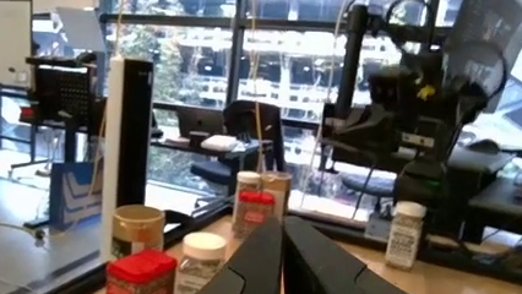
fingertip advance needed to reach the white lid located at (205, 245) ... 10 inches.
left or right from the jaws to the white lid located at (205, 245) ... Left.
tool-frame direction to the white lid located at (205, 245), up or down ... Down.
